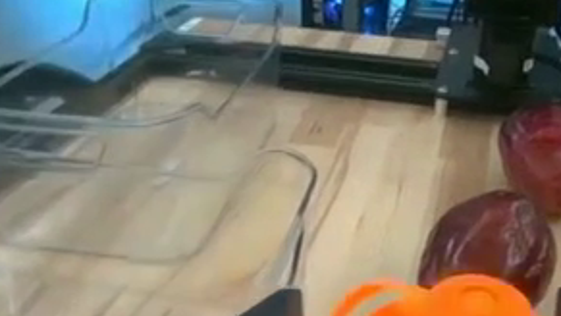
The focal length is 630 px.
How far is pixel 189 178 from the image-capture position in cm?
51.0

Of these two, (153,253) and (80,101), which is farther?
(80,101)

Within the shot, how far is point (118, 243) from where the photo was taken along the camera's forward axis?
44.1 cm

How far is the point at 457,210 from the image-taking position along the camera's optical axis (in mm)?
352

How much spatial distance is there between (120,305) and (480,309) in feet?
1.065

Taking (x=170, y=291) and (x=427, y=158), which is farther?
(x=427, y=158)

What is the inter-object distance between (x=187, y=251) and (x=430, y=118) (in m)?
0.277

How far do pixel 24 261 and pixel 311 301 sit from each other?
0.191 meters

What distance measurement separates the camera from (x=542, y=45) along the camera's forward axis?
591mm

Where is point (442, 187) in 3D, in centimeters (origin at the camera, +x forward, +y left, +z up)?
(48.2, -12.8, -2.3)

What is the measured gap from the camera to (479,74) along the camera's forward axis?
59.7 cm

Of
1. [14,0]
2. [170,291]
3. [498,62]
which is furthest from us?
[14,0]

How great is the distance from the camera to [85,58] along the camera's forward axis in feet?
2.098

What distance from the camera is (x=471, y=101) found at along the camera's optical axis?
58.2 centimetres

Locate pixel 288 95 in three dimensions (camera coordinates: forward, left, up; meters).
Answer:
(0.641, -0.010, 0.062)

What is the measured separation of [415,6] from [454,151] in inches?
86.53

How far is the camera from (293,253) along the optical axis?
0.421 m

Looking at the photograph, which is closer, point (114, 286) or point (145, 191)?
point (114, 286)

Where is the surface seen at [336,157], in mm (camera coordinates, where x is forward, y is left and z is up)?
(532, -49, 0)

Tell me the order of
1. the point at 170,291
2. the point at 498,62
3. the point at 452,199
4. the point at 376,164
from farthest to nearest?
1. the point at 498,62
2. the point at 376,164
3. the point at 452,199
4. the point at 170,291

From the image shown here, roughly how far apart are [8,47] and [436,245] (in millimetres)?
3189

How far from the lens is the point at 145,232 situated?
0.450 m

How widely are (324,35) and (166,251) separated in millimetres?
442
